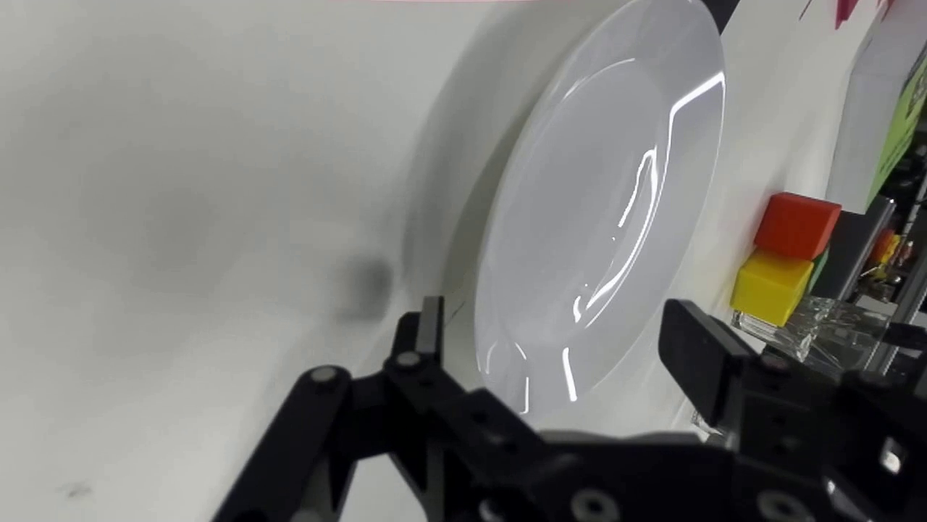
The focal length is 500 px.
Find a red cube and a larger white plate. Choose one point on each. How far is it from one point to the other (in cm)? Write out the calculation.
Red cube: pixel (799, 218), depth ≈ 45.2 cm
Larger white plate: pixel (600, 198), depth ≈ 22.9 cm
Difference across the image ≈ 24.7 cm
Depth difference = 45.2 − 22.9 = 22.3 cm
Total distance = √(difference across the image² + depth difference²) = √(24.7² + 22.3²) = 33.3 cm
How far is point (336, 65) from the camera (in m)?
0.12
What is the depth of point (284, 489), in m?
0.08
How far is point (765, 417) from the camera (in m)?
0.09
